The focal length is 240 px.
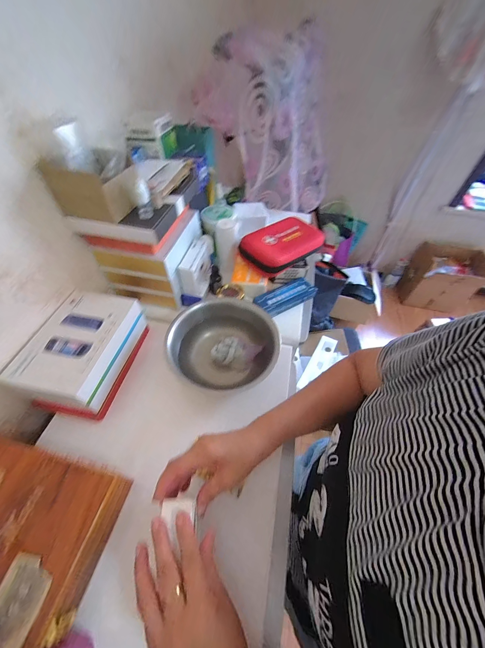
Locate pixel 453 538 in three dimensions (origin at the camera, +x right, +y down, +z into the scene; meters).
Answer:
(0.147, 0.149, 0.168)

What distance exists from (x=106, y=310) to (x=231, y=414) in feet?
1.08

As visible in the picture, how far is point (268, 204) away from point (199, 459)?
85.2 cm

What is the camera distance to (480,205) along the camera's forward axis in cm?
145.3

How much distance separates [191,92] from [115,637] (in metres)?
1.03

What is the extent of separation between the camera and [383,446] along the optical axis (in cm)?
24.0

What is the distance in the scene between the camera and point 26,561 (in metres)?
0.26

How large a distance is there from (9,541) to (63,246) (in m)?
0.42

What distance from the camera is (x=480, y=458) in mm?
178

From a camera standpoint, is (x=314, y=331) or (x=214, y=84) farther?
(x=314, y=331)

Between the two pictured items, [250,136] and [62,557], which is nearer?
[62,557]

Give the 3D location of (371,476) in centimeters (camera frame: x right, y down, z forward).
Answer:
(12.6, 14.9, 23.7)

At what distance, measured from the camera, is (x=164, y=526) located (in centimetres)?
27.3

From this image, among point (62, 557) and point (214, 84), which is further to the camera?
point (214, 84)

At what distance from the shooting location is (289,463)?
444mm

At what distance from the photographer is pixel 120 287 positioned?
551mm

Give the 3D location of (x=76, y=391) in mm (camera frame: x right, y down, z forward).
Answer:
(-247, 100, 360)

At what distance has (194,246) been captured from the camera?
1.857 feet

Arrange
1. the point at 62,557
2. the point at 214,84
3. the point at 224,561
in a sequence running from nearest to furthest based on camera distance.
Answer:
1. the point at 62,557
2. the point at 224,561
3. the point at 214,84

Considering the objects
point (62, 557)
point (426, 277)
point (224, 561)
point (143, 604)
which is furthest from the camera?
point (426, 277)

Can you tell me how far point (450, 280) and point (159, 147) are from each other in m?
1.86

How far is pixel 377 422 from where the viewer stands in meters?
0.26

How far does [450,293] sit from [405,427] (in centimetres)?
196.5
